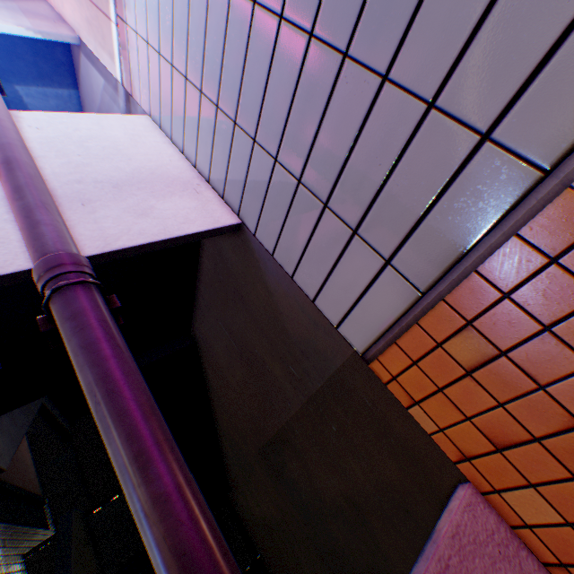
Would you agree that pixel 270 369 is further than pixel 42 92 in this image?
No

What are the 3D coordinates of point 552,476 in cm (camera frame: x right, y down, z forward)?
(128, 91, 138)

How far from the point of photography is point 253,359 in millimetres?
3447

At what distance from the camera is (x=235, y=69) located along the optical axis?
6.92 ft

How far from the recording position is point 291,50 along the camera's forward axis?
171 centimetres

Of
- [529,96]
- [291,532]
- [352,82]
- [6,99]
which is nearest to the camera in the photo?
[529,96]

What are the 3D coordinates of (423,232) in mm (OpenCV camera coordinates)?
(699, -277, 1466)

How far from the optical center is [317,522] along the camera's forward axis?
355 centimetres

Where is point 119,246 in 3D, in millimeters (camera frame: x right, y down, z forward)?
(-1212, -296, 2080)

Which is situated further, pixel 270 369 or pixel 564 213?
pixel 270 369

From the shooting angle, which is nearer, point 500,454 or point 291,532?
point 500,454

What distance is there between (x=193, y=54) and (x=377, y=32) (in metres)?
1.81

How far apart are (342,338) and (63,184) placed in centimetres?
253

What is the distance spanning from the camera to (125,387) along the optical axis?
3.62 feet

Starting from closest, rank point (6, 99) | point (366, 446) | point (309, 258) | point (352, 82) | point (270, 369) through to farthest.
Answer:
point (352, 82) → point (309, 258) → point (366, 446) → point (270, 369) → point (6, 99)

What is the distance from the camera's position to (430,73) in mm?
1229

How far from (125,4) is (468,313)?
4.38 metres

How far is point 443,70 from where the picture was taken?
1193mm

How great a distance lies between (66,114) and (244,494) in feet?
22.2

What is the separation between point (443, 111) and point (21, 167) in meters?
2.28

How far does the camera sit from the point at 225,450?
5.79 meters

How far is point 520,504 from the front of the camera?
1.54m

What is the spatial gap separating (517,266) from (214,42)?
8.31 ft
